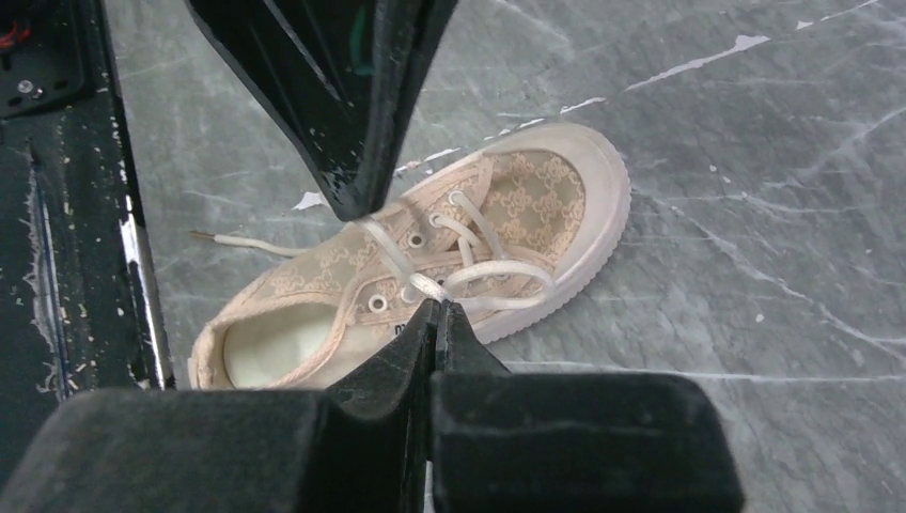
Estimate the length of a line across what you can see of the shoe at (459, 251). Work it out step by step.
Real size ≈ 21.9 cm
Endpoints: (200, 335), (630, 196)
Apparent size = √((630 - 200)² + (335 - 196)²) = 452 px
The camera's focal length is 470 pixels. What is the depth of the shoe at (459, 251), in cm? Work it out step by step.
Depth = focal length × real size / apparent size = 470 × 21.9 / 452 = 22.8 cm
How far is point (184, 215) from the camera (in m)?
0.311
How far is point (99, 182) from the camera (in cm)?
32.1
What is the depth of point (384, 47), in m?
0.116
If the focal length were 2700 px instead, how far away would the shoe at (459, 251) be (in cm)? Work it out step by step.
Depth = focal length × real size / apparent size = 2700 × 21.9 / 452 = 130.8 cm
